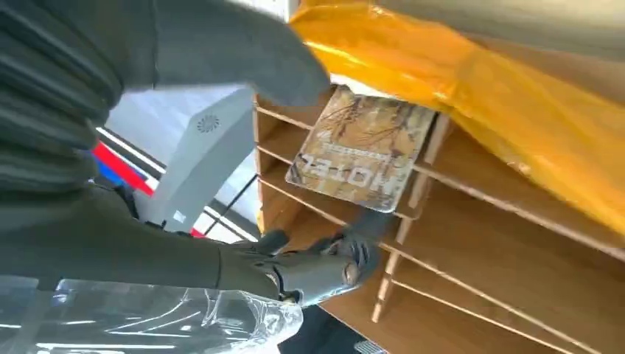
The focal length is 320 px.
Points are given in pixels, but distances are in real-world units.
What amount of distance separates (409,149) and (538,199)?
5.4 cm

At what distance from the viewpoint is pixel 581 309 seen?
0.470ft

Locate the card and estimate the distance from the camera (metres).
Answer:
(361, 147), 0.150 metres

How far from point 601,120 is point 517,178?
0.034 metres

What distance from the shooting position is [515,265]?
157mm

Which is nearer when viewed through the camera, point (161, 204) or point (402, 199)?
point (402, 199)

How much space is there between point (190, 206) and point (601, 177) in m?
1.278

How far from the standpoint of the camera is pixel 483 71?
0.422ft

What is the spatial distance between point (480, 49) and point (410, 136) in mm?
46

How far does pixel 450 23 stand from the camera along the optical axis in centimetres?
17.1

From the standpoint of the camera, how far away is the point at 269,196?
22.9 cm

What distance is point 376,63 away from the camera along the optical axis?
0.461ft

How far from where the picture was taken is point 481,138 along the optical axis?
0.122 meters

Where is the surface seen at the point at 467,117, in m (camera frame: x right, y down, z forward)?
(0.059, -0.024, 0.122)

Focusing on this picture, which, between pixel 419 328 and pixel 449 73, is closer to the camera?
pixel 449 73

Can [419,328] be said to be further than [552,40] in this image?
Yes

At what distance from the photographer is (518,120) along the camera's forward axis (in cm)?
11.9

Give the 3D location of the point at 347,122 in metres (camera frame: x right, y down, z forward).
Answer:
(0.017, -0.029, 0.159)
